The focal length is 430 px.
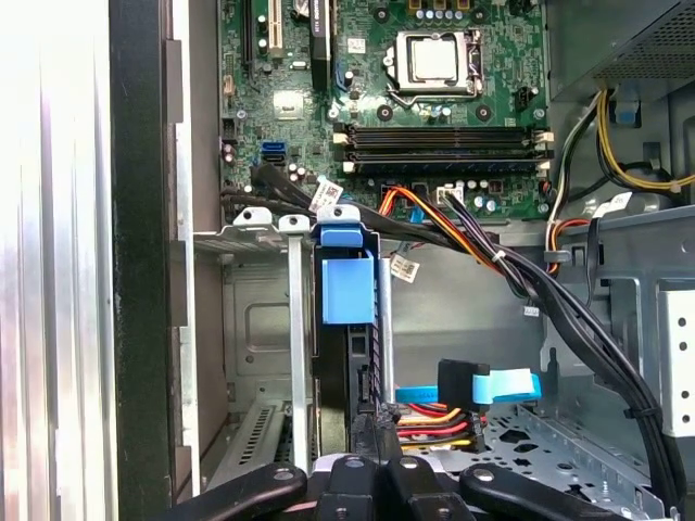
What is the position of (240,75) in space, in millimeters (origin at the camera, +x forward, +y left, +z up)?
(313, 79, 139)

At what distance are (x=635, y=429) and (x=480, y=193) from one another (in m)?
0.179

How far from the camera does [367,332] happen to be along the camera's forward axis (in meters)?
0.179

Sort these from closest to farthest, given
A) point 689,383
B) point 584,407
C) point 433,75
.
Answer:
point 689,383 < point 584,407 < point 433,75

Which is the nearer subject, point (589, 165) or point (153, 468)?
point (153, 468)

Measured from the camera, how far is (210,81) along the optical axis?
0.936 feet

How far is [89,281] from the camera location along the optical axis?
12.62 inches

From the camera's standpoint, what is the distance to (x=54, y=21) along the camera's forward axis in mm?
324

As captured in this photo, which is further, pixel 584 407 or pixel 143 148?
pixel 584 407

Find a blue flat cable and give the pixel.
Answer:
(505, 384)

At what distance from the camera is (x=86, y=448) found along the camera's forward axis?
0.318m

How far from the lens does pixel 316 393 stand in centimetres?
17.8

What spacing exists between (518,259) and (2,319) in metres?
0.369

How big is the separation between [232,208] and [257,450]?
15.8 cm

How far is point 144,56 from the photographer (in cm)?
15.4

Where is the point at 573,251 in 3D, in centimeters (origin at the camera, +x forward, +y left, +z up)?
(28.9, -15.3, 1.0)

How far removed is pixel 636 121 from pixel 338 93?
24.2cm

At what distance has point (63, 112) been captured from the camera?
32.3 centimetres
